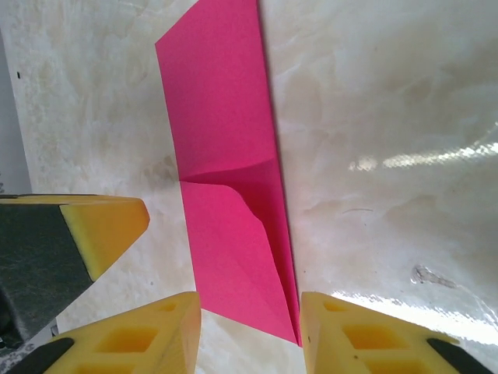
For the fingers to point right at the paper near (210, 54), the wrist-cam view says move up.
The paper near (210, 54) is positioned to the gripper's left.
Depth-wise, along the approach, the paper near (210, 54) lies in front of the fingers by 4.9 in.
